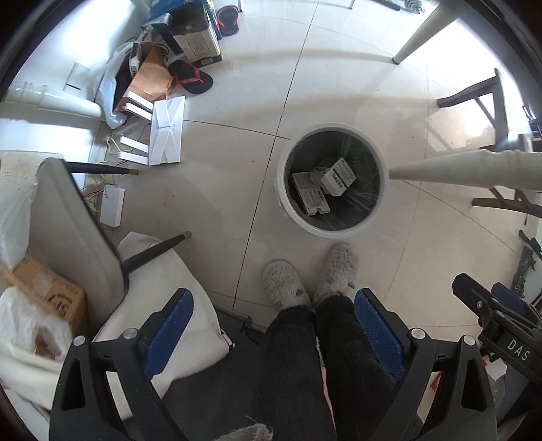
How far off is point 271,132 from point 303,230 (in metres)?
0.347

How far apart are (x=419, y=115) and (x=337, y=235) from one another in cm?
70.1

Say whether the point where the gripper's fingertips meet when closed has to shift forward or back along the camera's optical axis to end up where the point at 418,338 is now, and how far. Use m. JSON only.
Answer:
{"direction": "back", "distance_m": 0.067}

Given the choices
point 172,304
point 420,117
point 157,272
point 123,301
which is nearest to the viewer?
point 172,304

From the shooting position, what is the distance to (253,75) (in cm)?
59.7

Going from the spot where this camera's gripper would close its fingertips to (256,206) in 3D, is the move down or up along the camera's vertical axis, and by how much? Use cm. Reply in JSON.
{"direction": "up", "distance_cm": 11.5}

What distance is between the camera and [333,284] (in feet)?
2.069

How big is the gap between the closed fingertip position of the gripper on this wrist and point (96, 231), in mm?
374

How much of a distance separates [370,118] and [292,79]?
314 mm

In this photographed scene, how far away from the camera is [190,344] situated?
1.414 ft

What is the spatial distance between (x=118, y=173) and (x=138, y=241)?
11.01 inches

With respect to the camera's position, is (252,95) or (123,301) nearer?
(123,301)

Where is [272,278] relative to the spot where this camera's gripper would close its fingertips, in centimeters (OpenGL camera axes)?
(0.2, -12.3, -54.1)

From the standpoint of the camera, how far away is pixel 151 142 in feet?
1.999

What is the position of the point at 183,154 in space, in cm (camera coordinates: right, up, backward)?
(-31.3, 26.8, -65.0)

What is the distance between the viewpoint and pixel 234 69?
0.593 metres

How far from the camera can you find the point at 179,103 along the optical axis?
59.8 cm

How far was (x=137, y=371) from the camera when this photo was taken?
5.0 cm

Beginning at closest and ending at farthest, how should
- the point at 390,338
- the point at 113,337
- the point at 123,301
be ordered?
the point at 390,338, the point at 113,337, the point at 123,301

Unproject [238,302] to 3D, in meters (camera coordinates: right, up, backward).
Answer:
(-0.127, -0.269, -0.737)

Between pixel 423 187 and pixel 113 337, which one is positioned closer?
pixel 113 337

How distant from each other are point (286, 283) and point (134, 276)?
45.1 cm

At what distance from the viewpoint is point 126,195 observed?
675 mm

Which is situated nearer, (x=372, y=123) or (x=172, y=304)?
(x=172, y=304)

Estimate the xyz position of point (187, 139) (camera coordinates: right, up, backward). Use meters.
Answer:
(-0.301, 0.321, -0.641)

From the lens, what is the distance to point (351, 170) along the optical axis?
50.9 cm

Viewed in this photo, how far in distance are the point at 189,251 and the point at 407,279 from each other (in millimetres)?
880
